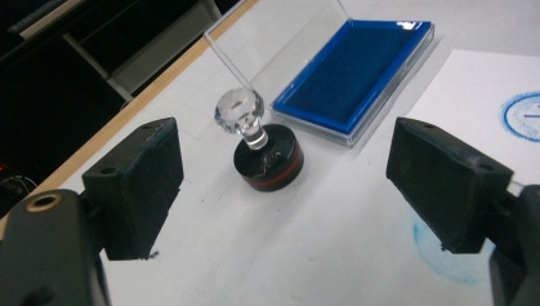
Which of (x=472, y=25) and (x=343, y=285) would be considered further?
(x=472, y=25)

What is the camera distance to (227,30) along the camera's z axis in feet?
1.468

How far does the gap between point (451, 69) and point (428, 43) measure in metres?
0.039

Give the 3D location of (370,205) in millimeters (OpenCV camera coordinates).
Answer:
(64, 34, 179)

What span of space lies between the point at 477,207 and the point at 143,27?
1.781 meters

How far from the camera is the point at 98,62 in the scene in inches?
55.94

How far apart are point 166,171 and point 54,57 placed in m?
1.628

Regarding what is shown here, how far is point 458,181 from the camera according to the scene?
0.074 meters

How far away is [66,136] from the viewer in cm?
148.1

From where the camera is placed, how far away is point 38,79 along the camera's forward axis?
51.66 inches

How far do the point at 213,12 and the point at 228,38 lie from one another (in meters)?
1.482

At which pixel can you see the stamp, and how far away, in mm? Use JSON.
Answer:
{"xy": [267, 153], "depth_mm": 208}

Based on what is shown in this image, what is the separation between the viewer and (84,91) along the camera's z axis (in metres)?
1.437

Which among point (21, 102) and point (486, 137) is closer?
point (486, 137)

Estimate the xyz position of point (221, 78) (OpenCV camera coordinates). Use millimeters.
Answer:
(-63, -96, 361)

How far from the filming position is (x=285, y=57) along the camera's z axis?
12.94 inches

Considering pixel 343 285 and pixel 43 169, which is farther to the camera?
pixel 43 169

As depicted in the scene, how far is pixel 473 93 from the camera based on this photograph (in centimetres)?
19.8
